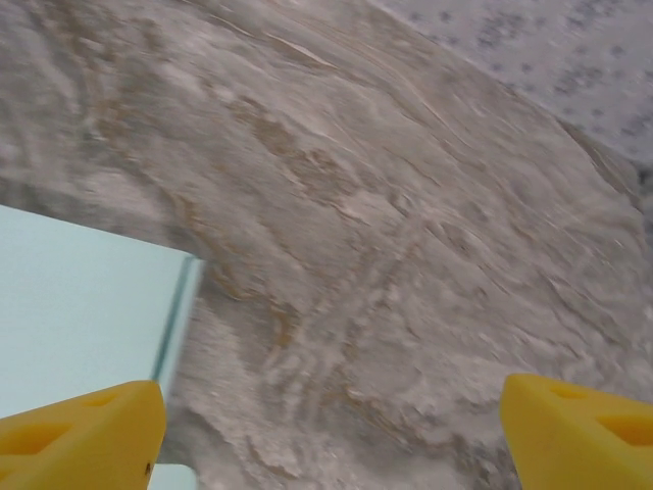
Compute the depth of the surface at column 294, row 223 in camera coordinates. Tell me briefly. Measured from the camera, the surface at column 294, row 223 is 0.296 m away.
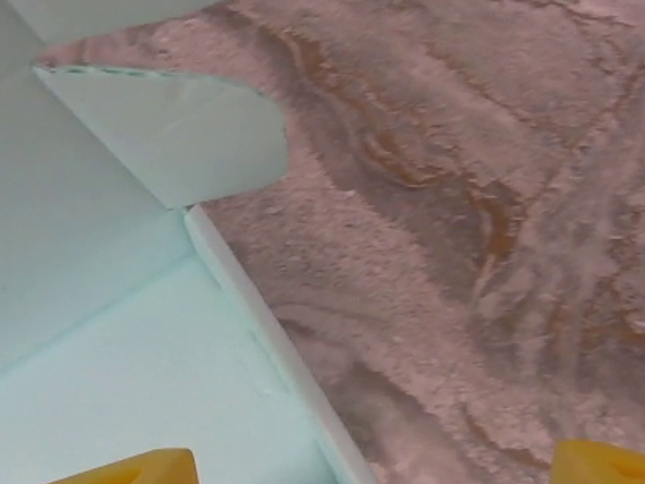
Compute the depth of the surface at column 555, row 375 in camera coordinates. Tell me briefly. Measured from the camera, the surface at column 555, row 375 is 0.221 m away.
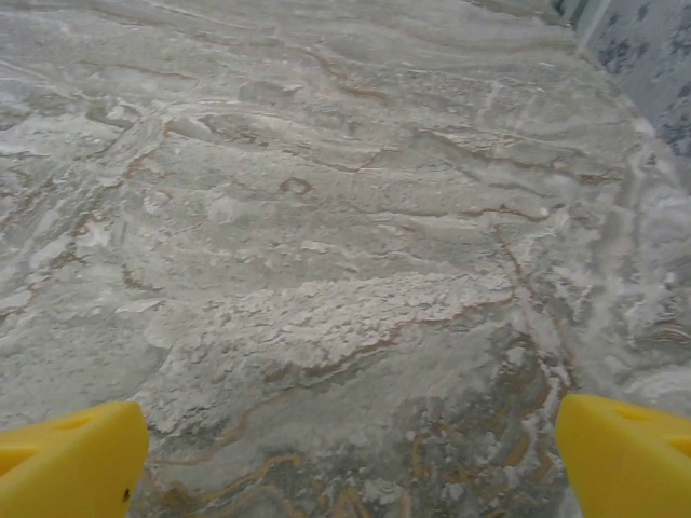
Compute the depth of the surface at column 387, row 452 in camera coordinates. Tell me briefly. Measured from the camera, the surface at column 387, row 452 is 0.135 m away.
